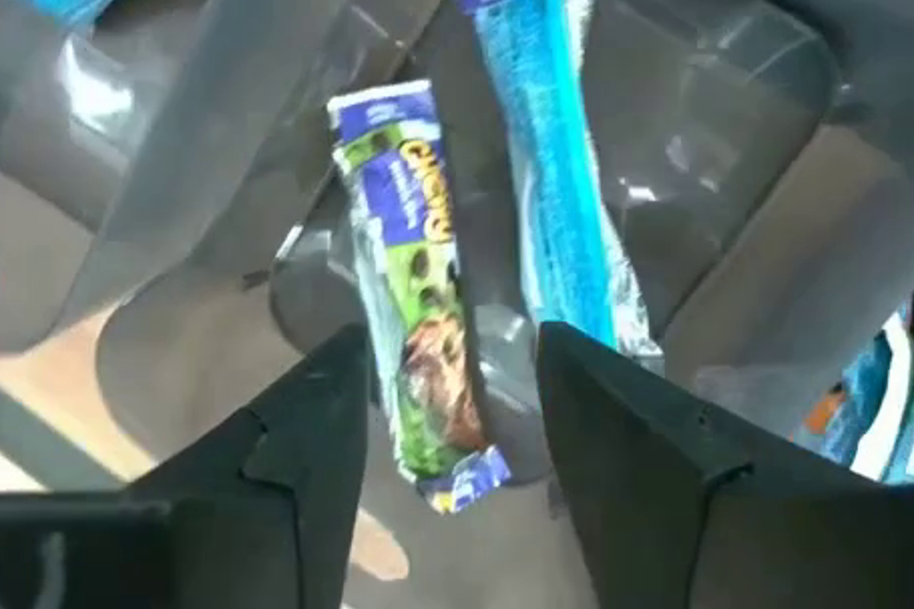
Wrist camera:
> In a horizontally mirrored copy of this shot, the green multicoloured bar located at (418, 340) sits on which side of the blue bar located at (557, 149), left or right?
right
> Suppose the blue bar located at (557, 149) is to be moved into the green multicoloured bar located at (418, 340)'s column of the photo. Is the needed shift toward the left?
yes
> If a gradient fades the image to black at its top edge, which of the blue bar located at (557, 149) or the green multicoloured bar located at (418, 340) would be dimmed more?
the blue bar
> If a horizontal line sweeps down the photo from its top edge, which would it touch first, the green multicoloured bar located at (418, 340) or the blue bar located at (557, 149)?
the blue bar
